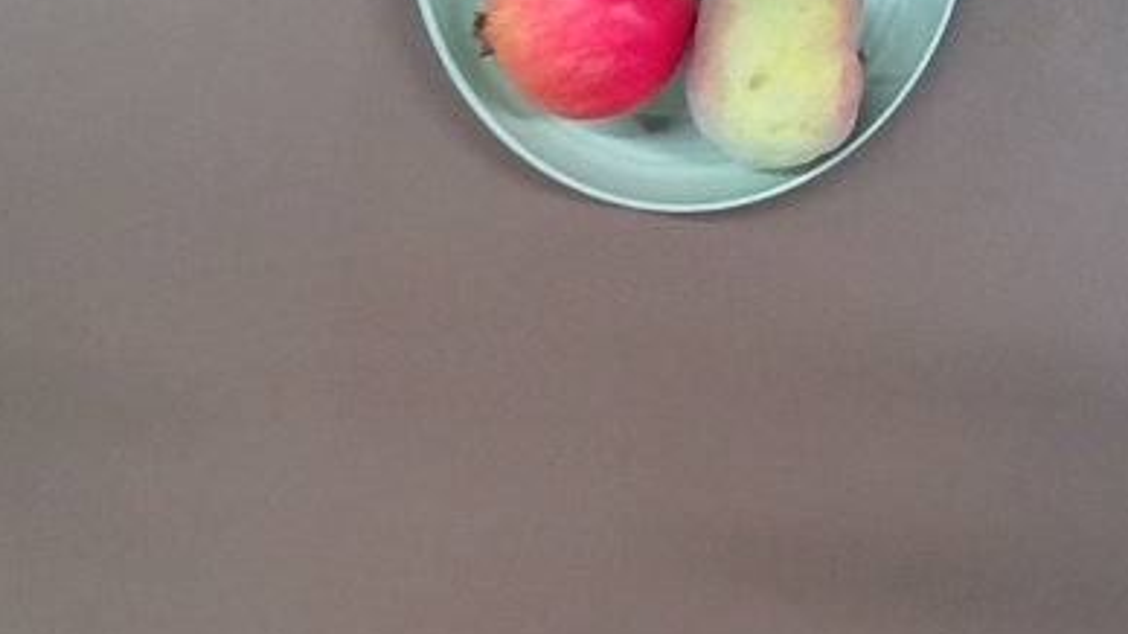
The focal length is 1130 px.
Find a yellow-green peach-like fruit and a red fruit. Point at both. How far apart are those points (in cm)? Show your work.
Yellow-green peach-like fruit: pixel (774, 56), depth ≈ 42.2 cm
Red fruit: pixel (591, 10), depth ≈ 41.7 cm
Offset in the image plane ≈ 7.1 cm
Depth offset = 42.2 − 41.7 = 0.5 cm
Straight-line distance = √(offset in the image plane² + depth offset²) = √(7.1² + 0.5²) = 7.1 cm
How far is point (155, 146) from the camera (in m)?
0.50
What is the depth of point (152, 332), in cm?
53.3
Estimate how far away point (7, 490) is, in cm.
56.1
